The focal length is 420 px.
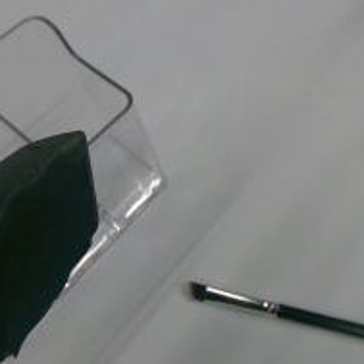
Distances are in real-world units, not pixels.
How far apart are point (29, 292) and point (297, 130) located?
0.750ft

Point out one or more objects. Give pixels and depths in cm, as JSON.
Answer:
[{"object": "thin makeup brush", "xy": [326, 322], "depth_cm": 21.9}]

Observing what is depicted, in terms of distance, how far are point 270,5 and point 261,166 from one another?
145 millimetres

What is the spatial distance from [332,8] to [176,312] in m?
0.253

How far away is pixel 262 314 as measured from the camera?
22.8 cm

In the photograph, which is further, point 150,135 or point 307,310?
point 150,135

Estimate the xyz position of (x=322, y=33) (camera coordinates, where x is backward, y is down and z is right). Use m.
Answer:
(-0.302, -0.114, 0.107)

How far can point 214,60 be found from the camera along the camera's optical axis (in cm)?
30.6

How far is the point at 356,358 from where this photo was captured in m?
0.209

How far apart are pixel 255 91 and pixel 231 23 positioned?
0.067m

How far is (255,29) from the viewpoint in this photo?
312mm

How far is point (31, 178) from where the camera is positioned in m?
0.073

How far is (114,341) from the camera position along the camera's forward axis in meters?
0.236

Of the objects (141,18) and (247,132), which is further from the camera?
(141,18)

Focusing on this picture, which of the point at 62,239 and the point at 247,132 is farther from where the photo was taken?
the point at 247,132

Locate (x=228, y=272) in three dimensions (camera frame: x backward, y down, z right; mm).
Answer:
(-241, 52, 27)

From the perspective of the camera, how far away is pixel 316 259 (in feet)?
0.769

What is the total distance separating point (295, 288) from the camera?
0.230m
